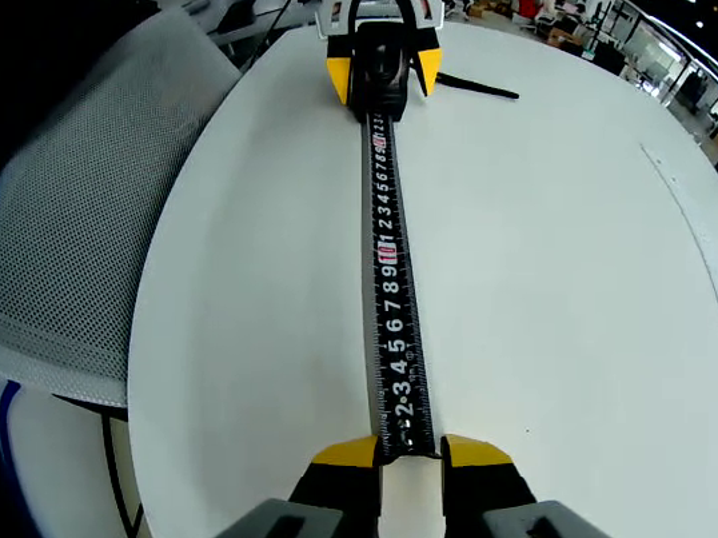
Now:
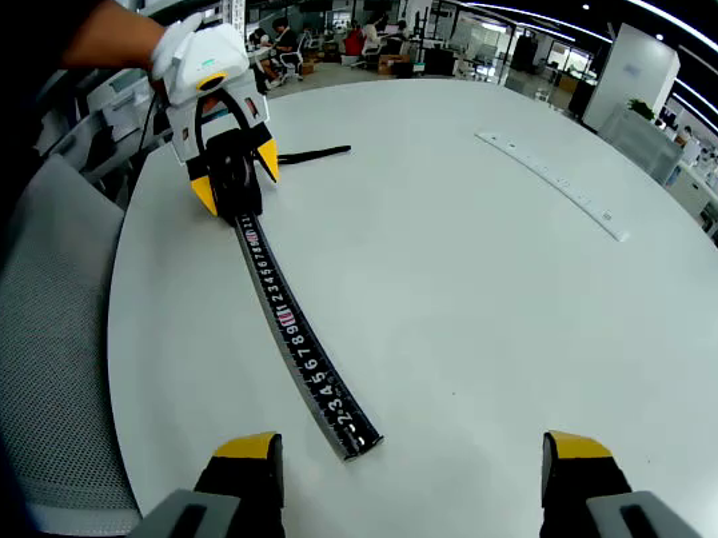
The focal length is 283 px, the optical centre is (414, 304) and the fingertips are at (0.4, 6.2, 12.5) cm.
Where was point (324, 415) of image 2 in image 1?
[382, 395]
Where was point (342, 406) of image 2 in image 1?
[408, 394]
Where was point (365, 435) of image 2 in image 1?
[417, 439]
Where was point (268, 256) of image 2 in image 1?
[392, 171]
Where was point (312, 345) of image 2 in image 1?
[406, 302]
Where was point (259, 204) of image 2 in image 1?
[399, 112]
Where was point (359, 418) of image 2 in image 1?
[421, 417]
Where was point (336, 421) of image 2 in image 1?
[393, 406]
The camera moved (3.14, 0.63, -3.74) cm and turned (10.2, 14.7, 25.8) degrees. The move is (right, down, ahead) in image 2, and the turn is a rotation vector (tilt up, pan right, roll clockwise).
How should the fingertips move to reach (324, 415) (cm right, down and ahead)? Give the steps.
Same point in image 1: (382, 395)
Lens distortion: too large to triangulate
Depth ≈ 14.5 cm
Right of the camera ≈ -5.0 cm
Down from the camera ≈ 6.3 cm
Offset = (right, down, depth) − fingertips = (-5.0, 6.3, 14.5) − (0.4, 6.2, 12.5) = (-5.4, 0.1, 2.0) cm
If I closed now, would that point be between the fingertips? no
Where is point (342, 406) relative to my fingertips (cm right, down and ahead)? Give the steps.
Same point in image 1: (408, 394)
Lens distortion: too large to triangulate
Depth ≈ 14.9 cm
Right of the camera ≈ -4.1 cm
Down from the camera ≈ 5.8 cm
Offset = (right, down, depth) − fingertips = (-4.1, 5.8, 14.9) − (0.4, 6.2, 12.5) = (-4.5, -0.4, 2.4) cm
If I closed now, would that point be between the fingertips? no
